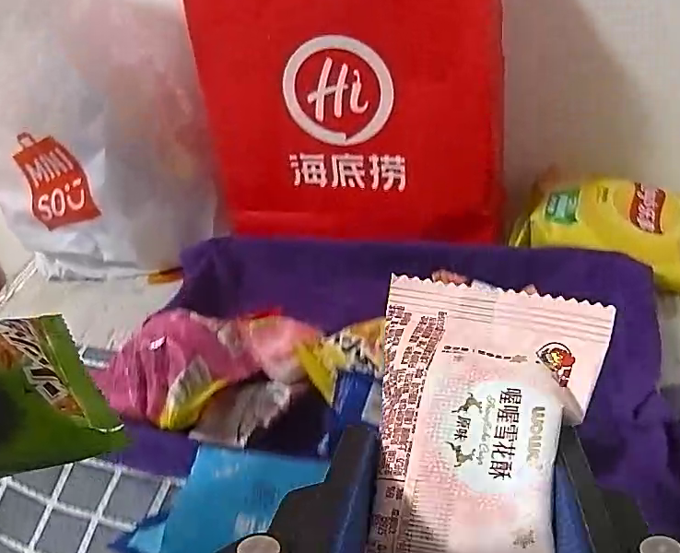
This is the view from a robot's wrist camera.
Q: Depth reading at pixel <375, 0>? (in centimetres)
A: 34.4 cm
Q: How far back from the lens is pixel <49, 452>? (in centimetres)
A: 15.9 cm
Q: How much more distant from the viewpoint is pixel <277, 117> than pixel <262, 507>? (in centimetres)
A: 18.2 cm
Q: Checking: how far is pixel <588, 3> from my camera right now? (in centimetres)
A: 40.0 cm
Q: Can you tell how far pixel <159, 45> is from the camera? (in centimetres)
A: 49.6 cm
Q: what is distance of pixel <15, 48> to the camera
(in centimetres)
A: 36.8 cm
